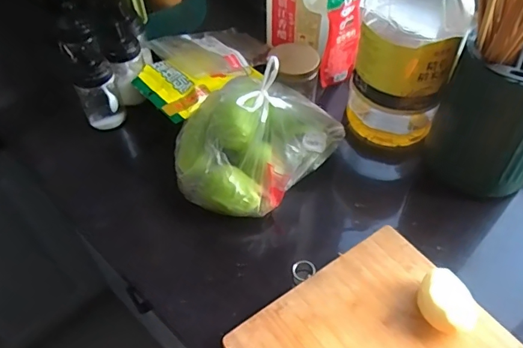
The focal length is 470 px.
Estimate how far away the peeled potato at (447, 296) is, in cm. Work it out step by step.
Edges: (446, 268), (446, 333)
Physical size ~ 7.5 cm
Apparent size = 333 - 268 = 65 px
Distance from the camera = focal length * physical size / apparent size = 470 * 7.5 / 65 = 54.2 cm
